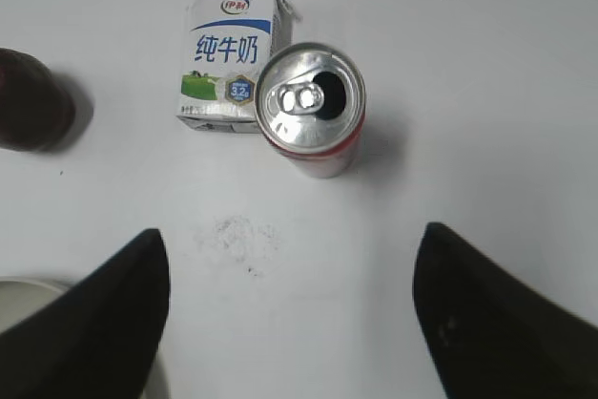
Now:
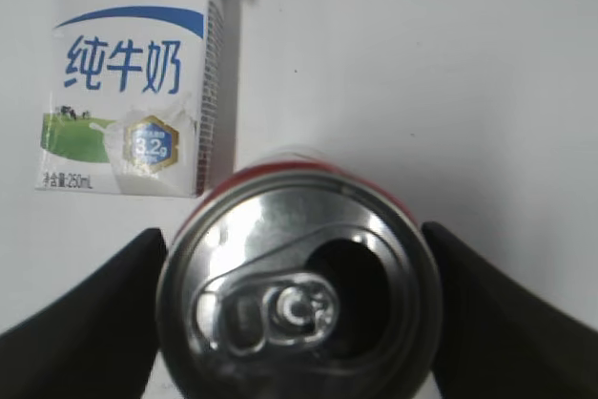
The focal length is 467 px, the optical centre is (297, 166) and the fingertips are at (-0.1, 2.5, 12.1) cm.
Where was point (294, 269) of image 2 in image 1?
[306, 82]
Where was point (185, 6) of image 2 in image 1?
[260, 18]
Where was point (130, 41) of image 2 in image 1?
[230, 37]
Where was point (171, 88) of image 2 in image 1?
[251, 60]
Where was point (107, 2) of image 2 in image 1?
[218, 17]
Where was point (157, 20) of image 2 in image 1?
[245, 26]
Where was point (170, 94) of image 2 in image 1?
[251, 63]
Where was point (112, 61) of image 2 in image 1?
[220, 47]
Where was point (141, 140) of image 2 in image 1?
[234, 88]
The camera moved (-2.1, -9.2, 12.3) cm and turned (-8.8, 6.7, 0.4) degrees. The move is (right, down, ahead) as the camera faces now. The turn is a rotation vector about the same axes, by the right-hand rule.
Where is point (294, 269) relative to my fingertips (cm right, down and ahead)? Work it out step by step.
Match in image 1: (306, 82)
Lens distortion: small
Without the rotation = (306, 82) rotated by (8.8, -6.7, -0.4) degrees = (250, 5)
Shift in y = 5 - 269 = -264 px
Pixels from centre = 5 - 166 = -161 px
Depth = (focal length × move down - pixels from centre × move ahead) / shift = (467 × (-9.2) - (-161) × 12.3) / (-264) = (-4296.4 - (-1980.3)) / (-264) = -2316.1 / (-264) = 8.8 cm
Right of the camera = (x - centre x) × depth / focal length = (294 - 297) × 8.8 / 467 = -0.1 cm
Down from the camera = (y - centre y) × depth / focal length = (269 - 166) × 8.8 / 467 = 1.9 cm
Offset = (right, down, depth) - fingertips = (-0.1, 1.9, 8.8) - (-0.1, 2.5, 12.1) = (0.0, -0.6, -3.3) cm
Would the fingertips close on that exact spot? no
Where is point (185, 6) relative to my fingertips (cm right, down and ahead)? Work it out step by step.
Match in image 1: (260, 18)
Lens distortion: small
Without the rotation = (260, 18) rotated by (8.8, -6.7, -0.4) degrees = (199, -69)
Shift in y = -69 - 6 = -75 px
Pixels from centre = -69 - 166 = -235 px
Depth = (focal length × move down - pixels from centre × move ahead) / shift = (467 × (-9.2) - (-235) × 12.3) / (-75) = (-4296.4 - (-2890.5)) / (-75) = -1405.9 / (-75) = 18.7 cm
Right of the camera = (x - centre x) × depth / focal length = (185 - 297) × 18.7 / 467 = -4.5 cm
Down from the camera = (y - centre y) × depth / focal length = (6 - 166) × 18.7 / 467 = -6.4 cm
Offset = (right, down, depth) - fingertips = (-4.5, -6.4, 18.7) - (-0.1, 2.5, 12.1) = (-4.4, -8.9, 6.6) cm
Would the fingertips close on that exact spot? no
